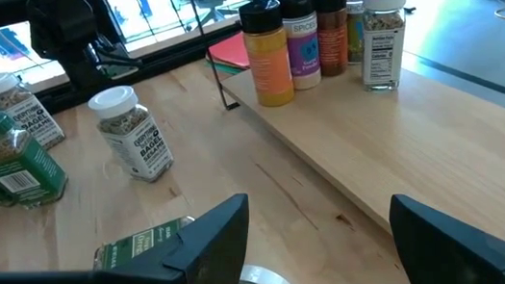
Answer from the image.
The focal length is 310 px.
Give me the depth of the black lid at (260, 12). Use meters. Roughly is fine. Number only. 0.31
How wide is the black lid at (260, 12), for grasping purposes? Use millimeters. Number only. 40
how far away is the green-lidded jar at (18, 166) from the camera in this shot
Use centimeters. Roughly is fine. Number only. 33
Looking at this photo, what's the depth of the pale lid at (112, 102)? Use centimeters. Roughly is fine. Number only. 31
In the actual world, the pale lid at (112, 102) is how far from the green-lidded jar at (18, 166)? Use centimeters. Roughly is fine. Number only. 13
